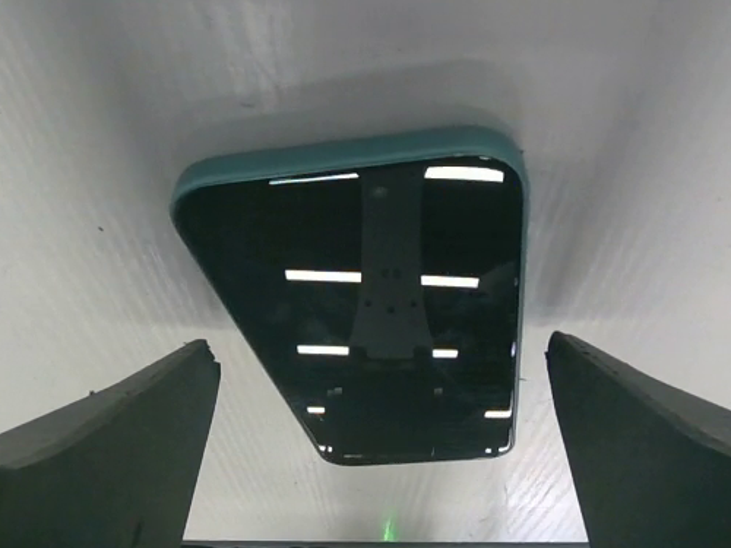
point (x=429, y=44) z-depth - 9.3 centimeters
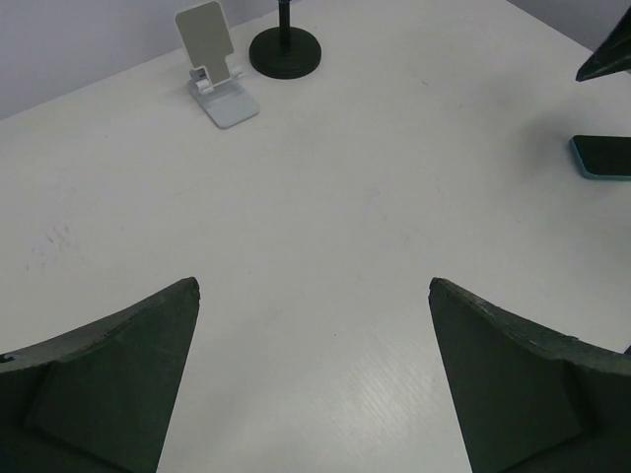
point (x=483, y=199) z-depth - 47.9 centimeters
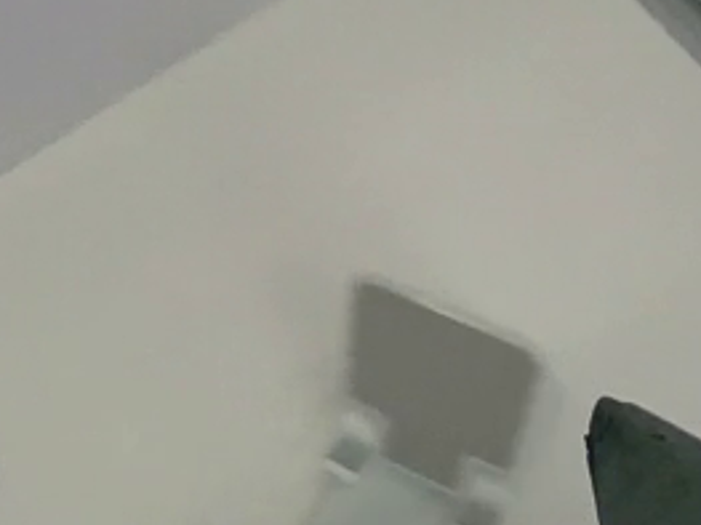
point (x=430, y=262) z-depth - 43.7 centimeters
